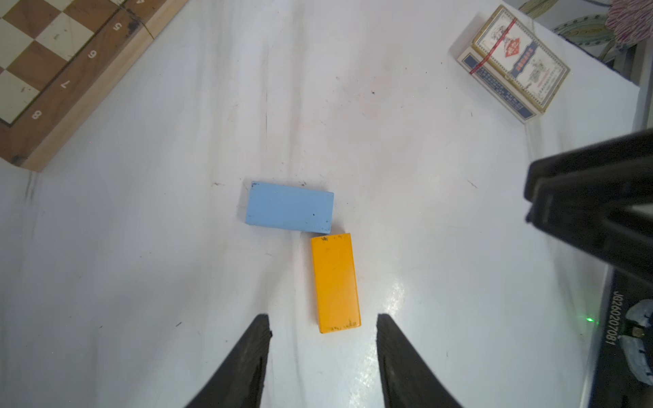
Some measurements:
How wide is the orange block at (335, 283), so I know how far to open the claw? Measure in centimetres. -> 2.9
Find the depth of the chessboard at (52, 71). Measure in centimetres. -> 15.1
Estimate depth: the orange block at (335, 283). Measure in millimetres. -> 158
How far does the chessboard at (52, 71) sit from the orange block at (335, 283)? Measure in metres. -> 0.231
